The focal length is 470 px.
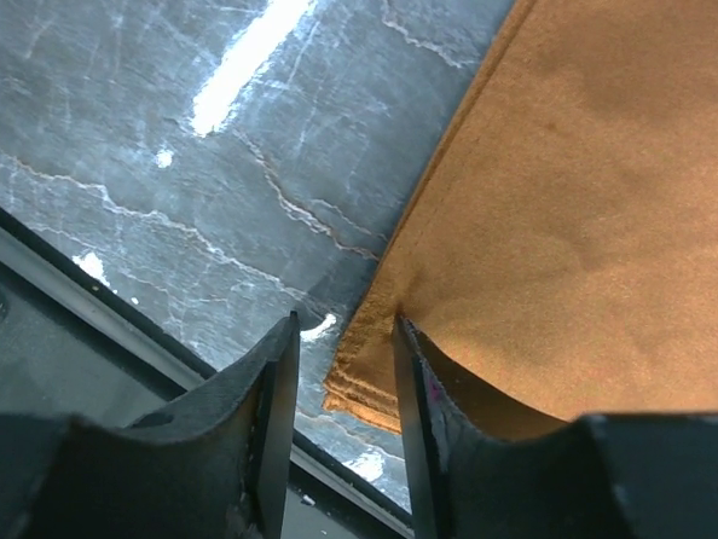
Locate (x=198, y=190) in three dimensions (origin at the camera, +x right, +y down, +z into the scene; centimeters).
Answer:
(-4.8, -2.3, 13.9)

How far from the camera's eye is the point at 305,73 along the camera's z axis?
124mm

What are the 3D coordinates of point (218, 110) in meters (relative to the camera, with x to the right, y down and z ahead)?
(-0.039, -0.044, 0.129)

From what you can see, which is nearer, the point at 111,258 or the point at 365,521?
the point at 111,258

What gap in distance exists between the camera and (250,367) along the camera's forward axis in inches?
4.00

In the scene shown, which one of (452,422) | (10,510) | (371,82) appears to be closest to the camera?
(10,510)

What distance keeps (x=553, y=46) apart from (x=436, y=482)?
0.350 ft

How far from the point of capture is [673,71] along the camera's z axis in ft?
0.393

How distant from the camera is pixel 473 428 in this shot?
0.221ft

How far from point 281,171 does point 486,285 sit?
0.071 m

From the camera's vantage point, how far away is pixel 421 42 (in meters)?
0.120

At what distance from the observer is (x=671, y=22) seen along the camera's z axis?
0.115 metres

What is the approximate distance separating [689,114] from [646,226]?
3.1cm

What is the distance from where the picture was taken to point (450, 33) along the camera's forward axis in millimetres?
119

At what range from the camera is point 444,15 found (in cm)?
11.7

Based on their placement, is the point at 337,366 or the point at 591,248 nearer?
the point at 591,248

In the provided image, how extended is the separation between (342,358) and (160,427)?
94 millimetres

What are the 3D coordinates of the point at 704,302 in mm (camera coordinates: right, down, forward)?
(105, 10, 144)

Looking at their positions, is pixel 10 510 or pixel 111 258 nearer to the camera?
pixel 10 510

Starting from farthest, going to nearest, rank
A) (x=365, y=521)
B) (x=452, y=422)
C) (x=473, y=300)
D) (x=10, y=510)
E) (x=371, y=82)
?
(x=365, y=521) > (x=473, y=300) > (x=371, y=82) > (x=452, y=422) > (x=10, y=510)

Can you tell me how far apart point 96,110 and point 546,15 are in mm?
123

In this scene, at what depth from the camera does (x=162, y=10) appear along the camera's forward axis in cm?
12.0

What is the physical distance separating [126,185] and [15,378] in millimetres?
90
